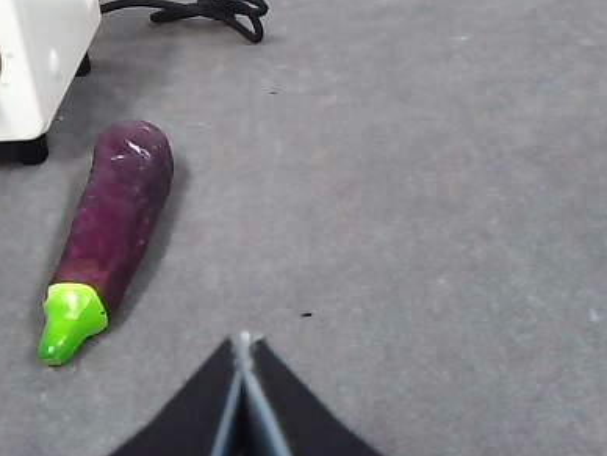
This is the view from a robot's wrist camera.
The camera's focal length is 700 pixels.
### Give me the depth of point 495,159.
Measured from the camera, point 495,159 is 43cm away.

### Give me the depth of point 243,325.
Measured from the camera, point 243,325 is 31cm away.

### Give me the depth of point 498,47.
Measured from the camera, point 498,47 is 59cm away.

